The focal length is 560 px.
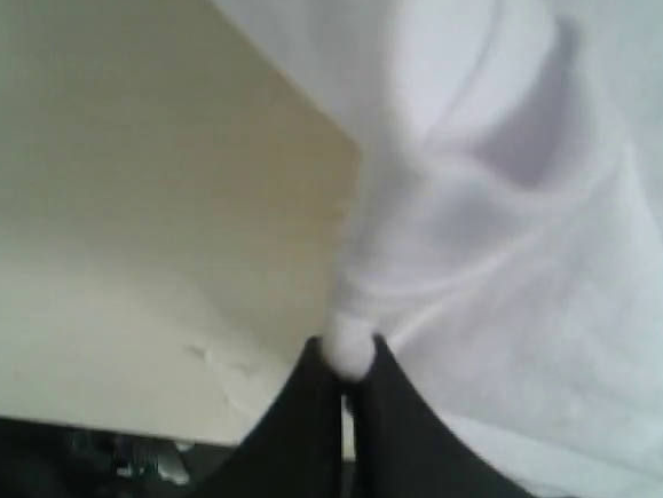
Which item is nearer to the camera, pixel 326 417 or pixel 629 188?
pixel 326 417

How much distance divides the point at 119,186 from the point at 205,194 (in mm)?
24

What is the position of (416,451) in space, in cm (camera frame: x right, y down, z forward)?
(1.1, 2.6, 7.5)

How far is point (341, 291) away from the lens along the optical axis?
16.5cm

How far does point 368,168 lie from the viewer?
0.14 meters

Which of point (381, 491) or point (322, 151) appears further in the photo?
point (322, 151)

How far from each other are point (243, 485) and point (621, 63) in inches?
4.13

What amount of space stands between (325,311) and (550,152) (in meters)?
0.08

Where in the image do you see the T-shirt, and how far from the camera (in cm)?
(525, 206), 13.9 cm

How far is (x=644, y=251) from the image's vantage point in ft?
0.47

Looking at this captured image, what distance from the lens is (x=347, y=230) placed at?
0.15m

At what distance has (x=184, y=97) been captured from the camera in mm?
129

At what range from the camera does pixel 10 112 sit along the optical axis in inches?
5.56

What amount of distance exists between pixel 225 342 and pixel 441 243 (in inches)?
3.44

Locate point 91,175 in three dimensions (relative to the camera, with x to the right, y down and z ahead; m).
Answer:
(-0.064, -0.020, 0.152)

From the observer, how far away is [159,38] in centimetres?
12.0

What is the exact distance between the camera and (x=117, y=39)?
12.2 cm

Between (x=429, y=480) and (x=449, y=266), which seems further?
(x=449, y=266)
